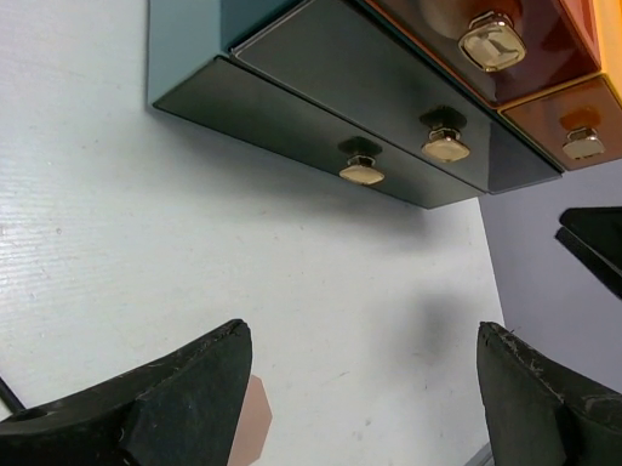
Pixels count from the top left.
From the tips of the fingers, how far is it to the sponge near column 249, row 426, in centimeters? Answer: The sponge near column 249, row 426 is 17.7 cm away.
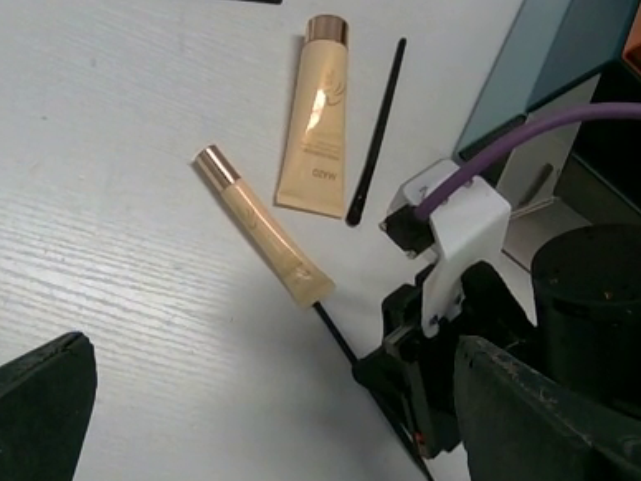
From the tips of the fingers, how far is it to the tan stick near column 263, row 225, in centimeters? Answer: The tan stick near column 263, row 225 is 28.8 cm away.
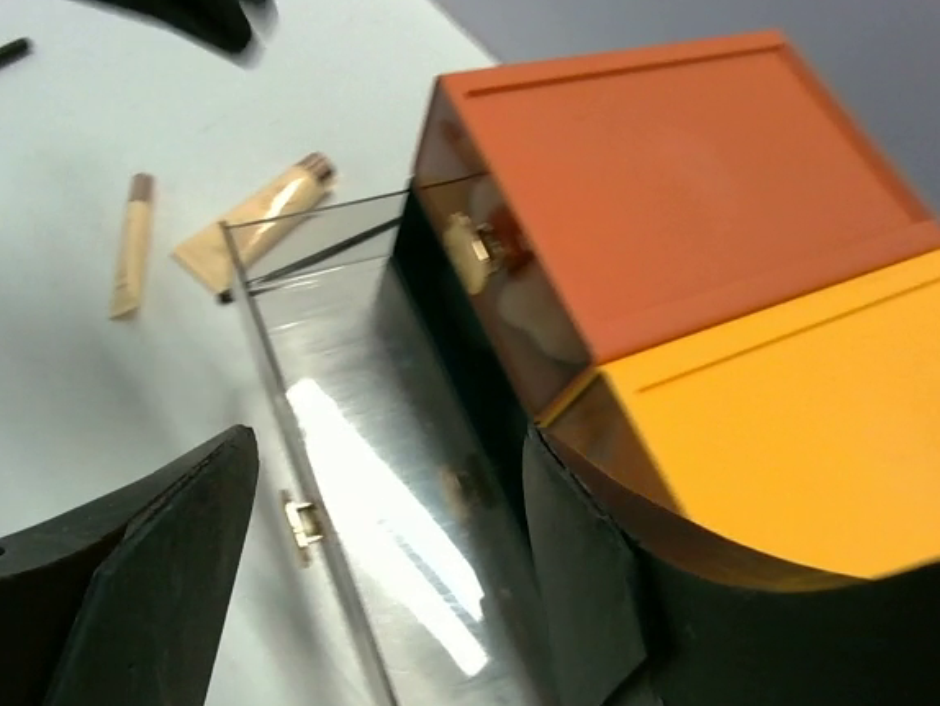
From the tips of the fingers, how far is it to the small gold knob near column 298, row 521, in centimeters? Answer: The small gold knob near column 298, row 521 is 18.5 cm away.
